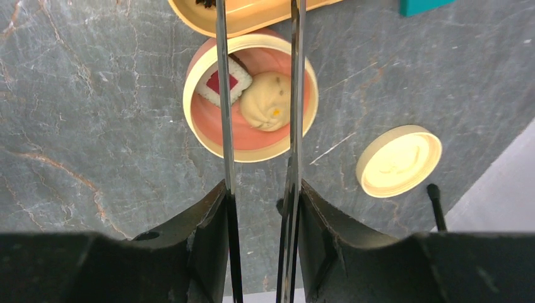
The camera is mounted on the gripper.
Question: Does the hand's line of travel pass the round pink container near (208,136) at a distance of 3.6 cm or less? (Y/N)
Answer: N.

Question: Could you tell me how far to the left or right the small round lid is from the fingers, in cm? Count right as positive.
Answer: 18.7

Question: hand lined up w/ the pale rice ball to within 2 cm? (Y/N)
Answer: N.

